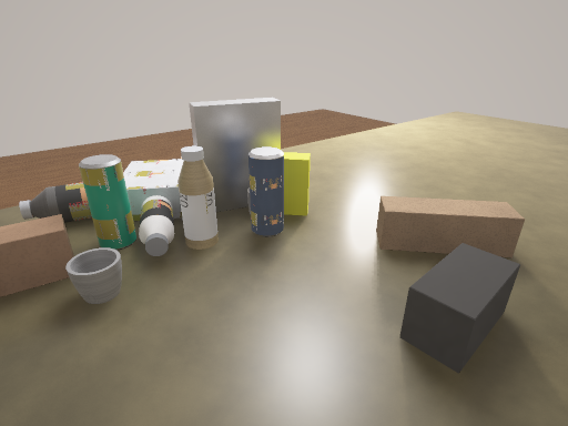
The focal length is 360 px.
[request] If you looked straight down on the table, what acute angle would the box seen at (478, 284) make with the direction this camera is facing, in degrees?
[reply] About 47 degrees.
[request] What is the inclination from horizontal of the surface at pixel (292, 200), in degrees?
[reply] About 90 degrees.
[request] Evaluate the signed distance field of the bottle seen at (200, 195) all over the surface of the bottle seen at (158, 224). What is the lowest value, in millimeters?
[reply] About 14 mm.
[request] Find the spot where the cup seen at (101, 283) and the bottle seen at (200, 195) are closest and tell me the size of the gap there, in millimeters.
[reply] About 107 mm.
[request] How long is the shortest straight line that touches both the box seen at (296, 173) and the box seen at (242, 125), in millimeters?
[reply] About 18 mm.
